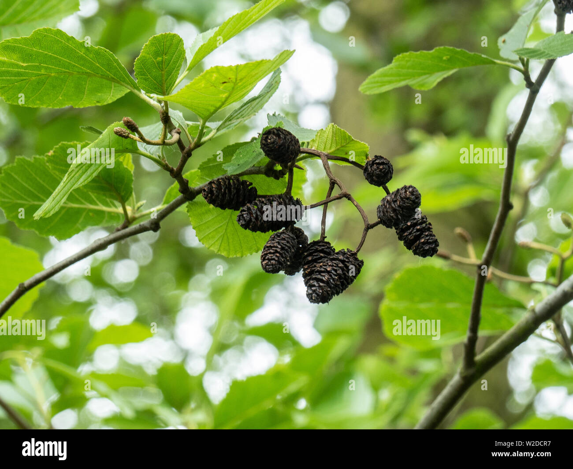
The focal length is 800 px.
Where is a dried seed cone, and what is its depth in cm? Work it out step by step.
Position in the image: (270, 213)
Opposite edges: (236, 219), (303, 207)
Apparent size = sqrt((303 - 236)^2 + (219 - 207)^2) = 68 px
Physical size: about 1.7 cm
Distance from the camera = focal length * physical size / apparent size = 800 * 1.7 / 68 = 20.0 cm
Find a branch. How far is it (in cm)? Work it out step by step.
Position in the image: (502, 211)
Opposite edges: (462, 368), (559, 13)
Apparent size = sqrt((559 - 462)^2 + (368 - 13)^2) = 368 px
Physical size: about 11.4 cm
Distance from the camera = focal length * physical size / apparent size = 800 * 11.4 / 368 = 24.8 cm
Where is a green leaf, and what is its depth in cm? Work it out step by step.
Position in the image: (439, 307)
Opposite edges: (381, 307), (522, 308)
Apparent size = sqrt((522 - 381)^2 + (308 - 307)^2) = 141 px
Physical size: about 5.5 cm
Distance from the camera = focal length * physical size / apparent size = 800 * 5.5 / 141 = 31.2 cm
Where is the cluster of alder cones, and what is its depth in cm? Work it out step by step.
Position in the image: (294, 238)
Opposite edges: (202, 196), (437, 245)
Apparent size = sqrt((437 - 202)^2 + (245 - 196)^2) = 240 px
Physical size: about 5.9 cm
Distance from the camera = focal length * physical size / apparent size = 800 * 5.9 / 240 = 19.7 cm
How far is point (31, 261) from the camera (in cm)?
27.3
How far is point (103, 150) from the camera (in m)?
0.20
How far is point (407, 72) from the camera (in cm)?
24.0
